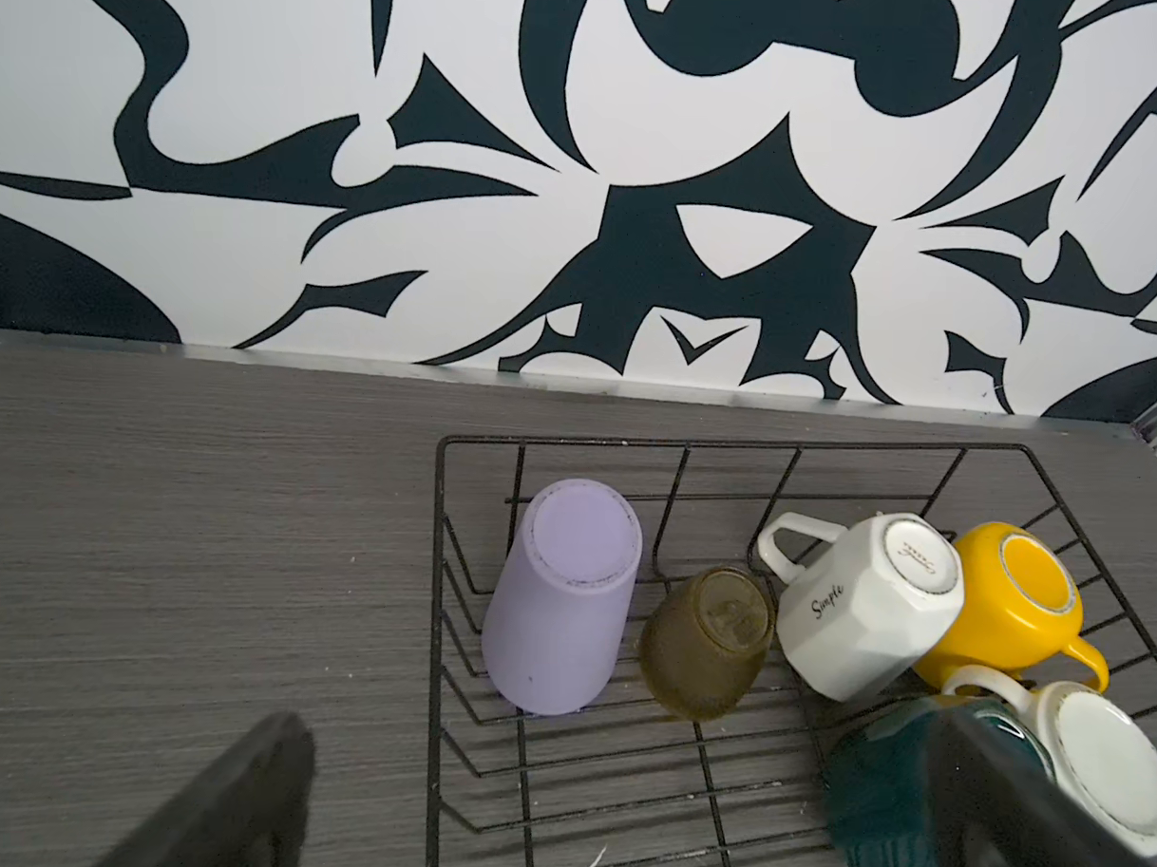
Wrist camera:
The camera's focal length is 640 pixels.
[request] Setting something down next to the white mug at <869, 605> but not between the white mug at <869, 605> and the lilac tumbler, which side of the white mug at <869, 605> should it go, left or right?
[reply] right
[request] If the white mug at <869, 605> were slid straight toward the lilac tumbler, would it move left or right across the image?
[reply] left
